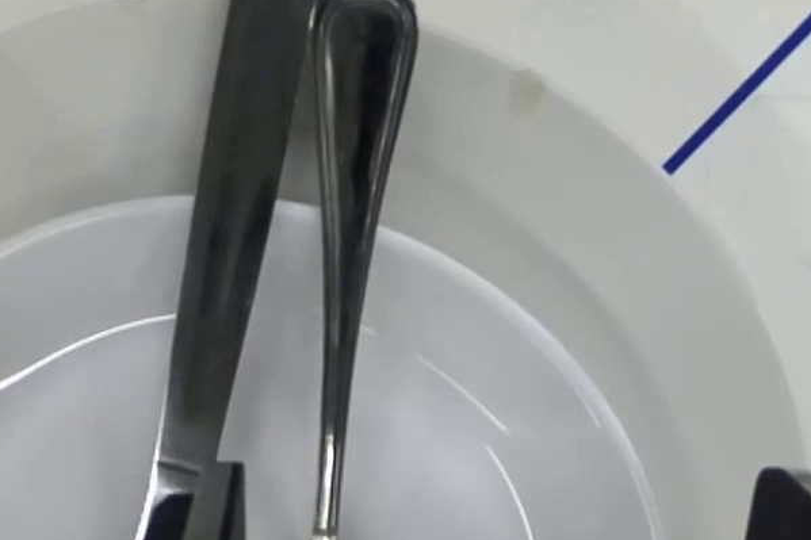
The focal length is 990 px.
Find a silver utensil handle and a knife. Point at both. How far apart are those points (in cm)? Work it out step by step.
Silver utensil handle: pixel (363, 10), depth ~ 16.6 cm
Knife: pixel (261, 122), depth ~ 17.9 cm
Gap in the image plane ~ 2.4 cm
Depth gap = 17.9 - 16.6 = 1.3 cm
Distance = sqrt(gap in the image plane**2 + depth gap**2) = sqrt(2.4**2 + 1.3**2) = 2.7 cm
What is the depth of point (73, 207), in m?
0.201
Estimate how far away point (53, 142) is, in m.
0.196
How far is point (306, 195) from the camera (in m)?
0.194
